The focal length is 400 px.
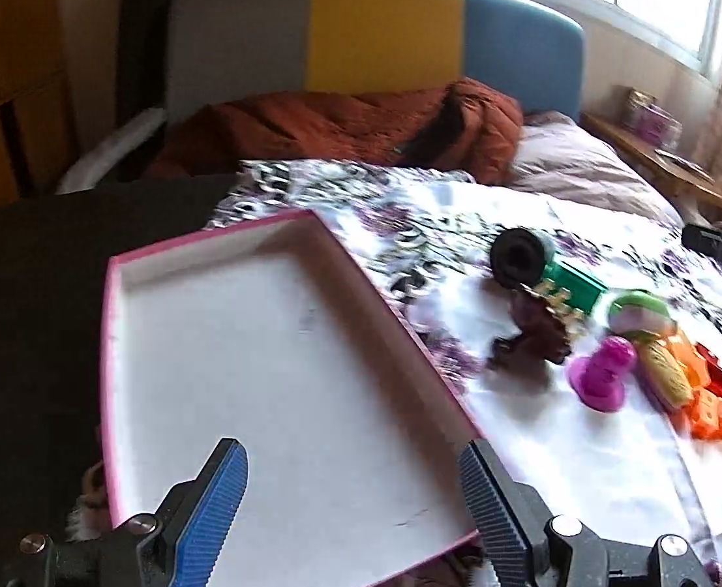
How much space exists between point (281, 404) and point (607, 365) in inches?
9.10

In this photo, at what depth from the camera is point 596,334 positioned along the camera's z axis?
1.049 feet

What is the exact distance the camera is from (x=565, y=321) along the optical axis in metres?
0.25

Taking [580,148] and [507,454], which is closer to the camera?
[507,454]

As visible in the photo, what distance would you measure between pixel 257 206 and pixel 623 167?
0.73 meters

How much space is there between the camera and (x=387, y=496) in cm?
19.6

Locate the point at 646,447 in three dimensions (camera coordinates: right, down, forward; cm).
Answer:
(21.5, 10.7, 22.7)

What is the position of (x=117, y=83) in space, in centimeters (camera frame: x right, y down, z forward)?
(-69.4, -63.5, 89.7)

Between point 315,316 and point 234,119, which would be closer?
point 315,316

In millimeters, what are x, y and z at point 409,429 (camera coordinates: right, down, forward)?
(30, 81, 229)

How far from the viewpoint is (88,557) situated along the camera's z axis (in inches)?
2.20

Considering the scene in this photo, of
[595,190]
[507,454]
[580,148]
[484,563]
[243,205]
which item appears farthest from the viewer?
[580,148]

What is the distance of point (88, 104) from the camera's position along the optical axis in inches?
42.56

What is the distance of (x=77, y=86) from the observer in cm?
102.7

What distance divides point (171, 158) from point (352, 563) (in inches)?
33.36

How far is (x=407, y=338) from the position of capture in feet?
0.82

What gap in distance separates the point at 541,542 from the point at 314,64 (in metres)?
1.03

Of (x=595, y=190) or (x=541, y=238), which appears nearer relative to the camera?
(x=541, y=238)

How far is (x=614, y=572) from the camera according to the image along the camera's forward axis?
0.06m

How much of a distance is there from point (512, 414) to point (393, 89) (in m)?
0.88

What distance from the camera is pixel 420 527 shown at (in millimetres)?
182

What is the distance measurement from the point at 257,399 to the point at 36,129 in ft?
4.15

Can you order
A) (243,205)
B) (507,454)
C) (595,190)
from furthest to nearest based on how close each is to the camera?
1. (595,190)
2. (243,205)
3. (507,454)
